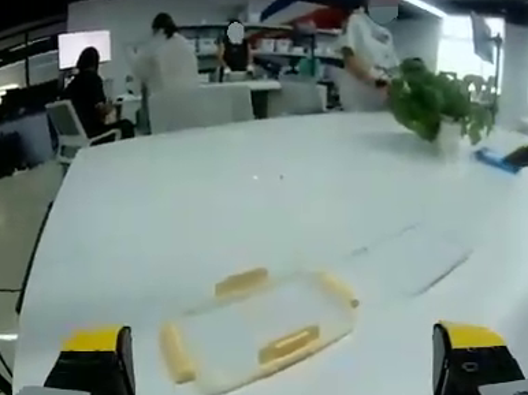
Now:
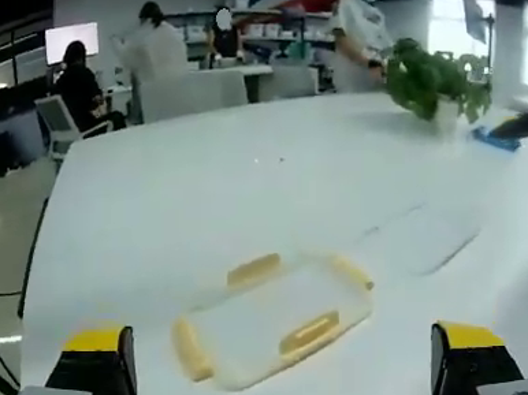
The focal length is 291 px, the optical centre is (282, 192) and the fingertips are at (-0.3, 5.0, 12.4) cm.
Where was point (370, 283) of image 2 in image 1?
[355, 301]
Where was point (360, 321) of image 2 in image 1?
[342, 337]
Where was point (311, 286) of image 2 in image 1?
[297, 301]
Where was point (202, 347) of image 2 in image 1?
[186, 351]
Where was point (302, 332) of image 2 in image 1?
[282, 343]
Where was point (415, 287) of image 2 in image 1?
[401, 307]
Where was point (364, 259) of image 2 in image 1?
[352, 277]
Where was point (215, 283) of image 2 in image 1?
[207, 293]
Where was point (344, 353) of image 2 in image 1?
[324, 366]
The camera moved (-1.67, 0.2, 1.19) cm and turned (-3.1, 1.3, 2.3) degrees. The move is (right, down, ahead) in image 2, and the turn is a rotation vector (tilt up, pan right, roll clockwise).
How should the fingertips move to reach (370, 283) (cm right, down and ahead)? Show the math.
Match in image 1: (355, 301)
Lens distortion: small
Corrected for the turn = (355, 301) rotated by (3.1, -1.3, -2.3) degrees = (351, 280)
Shift in x = 351 - 370 = -19 px
Pixels from centre = 351 - 282 = 69 px
Depth = (focal length * move right - pixels from centre * move ahead) / shift = (291 * (-1.67) - 69 * 1.19) / (-19) = (-485.97 - 82.11) / (-19) = -568.08 / (-19) = 29.9 cm
Right of the camera ~ 9.6 cm
Down from the camera ~ 10.0 cm
Offset = (right, down, depth) - fingertips = (9.6, 10.0, 29.9) - (-0.3, 5.0, 12.4) = (9.9, 5.0, 17.5) cm
Between the fingers? no
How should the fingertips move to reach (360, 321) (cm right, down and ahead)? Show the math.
Match in image 1: (342, 337)
Lens distortion: large, but it has little effect on this depth
Corrected for the turn = (342, 337) rotated by (3.1, -1.3, -2.3) degrees = (339, 315)
Shift in x = 339 - 360 = -21 px
Pixels from centre = 339 - 282 = 57 px
Depth = (focal length * move right - pixels from centre * move ahead) / shift = (291 * (-1.67) - 57 * 1.19) / (-21) = (-485.97 - 67.83) / (-21) = -553.8 / (-21) = 26.4 cm
Right of the camera ~ 7.8 cm
Down from the camera ~ 12.9 cm
Offset = (right, down, depth) - fingertips = (7.8, 12.9, 26.4) - (-0.3, 5.0, 12.4) = (8.1, 7.9, 14.0) cm
Between the fingers? no
